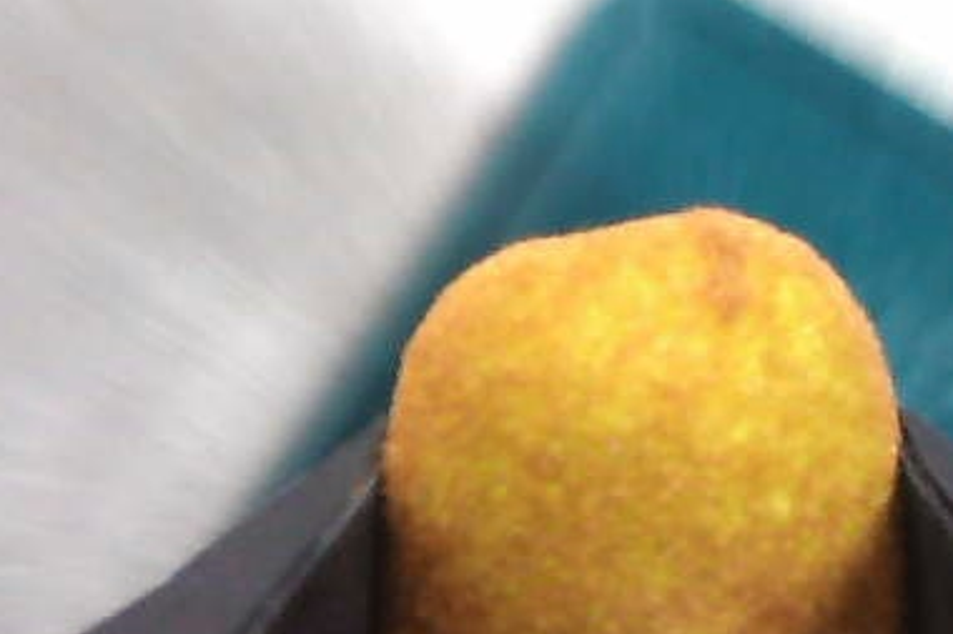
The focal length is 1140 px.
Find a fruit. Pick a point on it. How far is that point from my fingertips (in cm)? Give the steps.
Where the fingertips would meet: pixel (655, 450), depth ≈ 12.3 cm
Fruit: pixel (640, 577), depth ≈ 9.2 cm
Ahead = object depth − fingertip depth = 9.2 − 12.3 = -3.1 cm
Right of the fingertips ≈ -0.1 cm
Down from the fingertips ≈ 0.3 cm
Distance = √(ahead² + right² + down²) = √((-3.1)² + (-0.1)² + 0.3²) = 3.1 cm
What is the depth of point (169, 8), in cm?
31.0
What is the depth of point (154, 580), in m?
0.271
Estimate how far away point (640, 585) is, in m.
0.092
